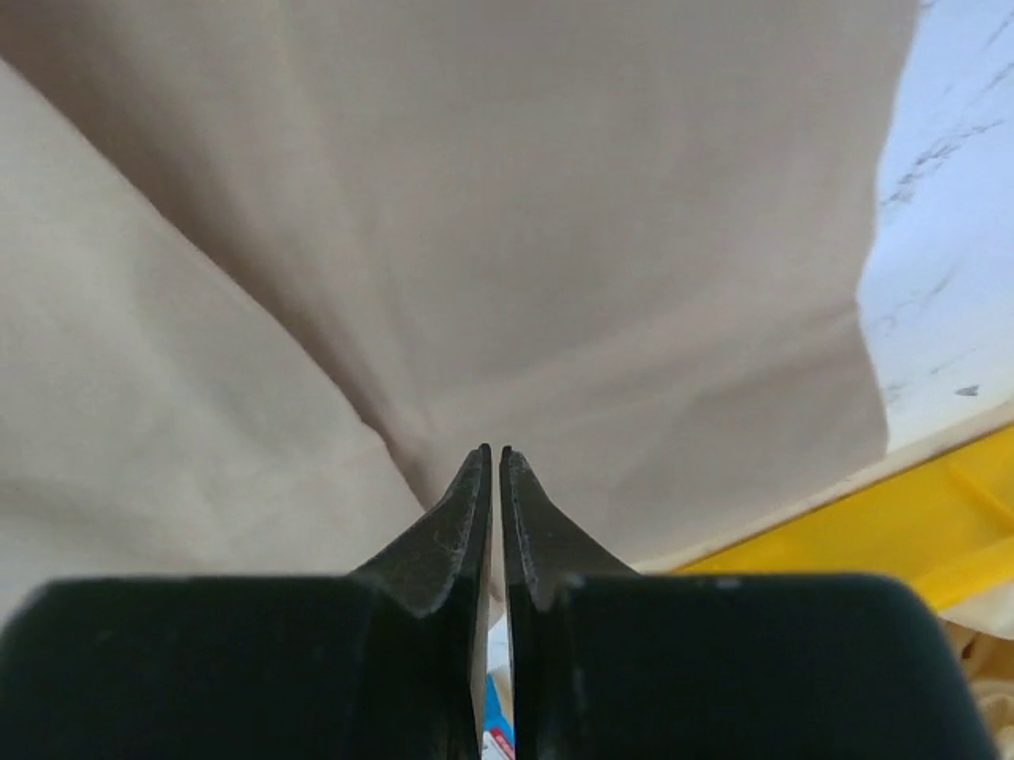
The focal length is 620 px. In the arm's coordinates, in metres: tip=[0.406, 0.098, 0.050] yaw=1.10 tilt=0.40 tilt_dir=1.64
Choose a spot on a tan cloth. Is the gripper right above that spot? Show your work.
Tan cloth: at (561, 230)
Going straight down, the gripper lands at: (452, 379)
Offset right in the image ~ 0.031 m
Offset up in the image ~ 0.041 m
Image right, in the arm's axes = (cos(yaw), sin(yaw)) = (cos(1.10), sin(1.10)) = (0.454, 0.891)
Image up, in the arm's axes = (-sin(yaw), cos(yaw)) = (-0.891, 0.454)
Move = offset right * image right + offset up * image up = 0.031 * (0.454, 0.891) + 0.041 * (-0.891, 0.454) = (-0.022, 0.046) m
Target = tip + move = (0.406, 0.098) + (-0.022, 0.046) = (0.384, 0.144) m
Distance to move = sqrt((-0.022)**2 + 0.046**2) = 0.051 m
Lined up (within 0.02 m)? 0.051 >= 0.02, so no
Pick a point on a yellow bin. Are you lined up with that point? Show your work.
Yellow bin: at (930, 526)
Going straight down, the gripper lands at: (452, 379)
Offset right in the image ~ 0.199 m
Offset up in the image ~ -0.107 m
Image right, in the arm's axes = (cos(yaw), sin(yaw)) = (cos(1.10), sin(1.10)) = (0.454, 0.891)
Image up, in the arm's axes = (-sin(yaw), cos(yaw)) = (-0.891, 0.454)
Move = offset right * image right + offset up * image up = 0.199 * (0.454, 0.891) + (-0.107) * (-0.891, 0.454) = (0.186, 0.129) m
Target = tip + move = (0.406, 0.098) + (0.186, 0.129) = (0.592, 0.227) m
Distance to move = sqrt(0.186**2 + 0.129**2) = 0.226 m
Lined up (within 0.02 m)? 0.226 >= 0.02, so no
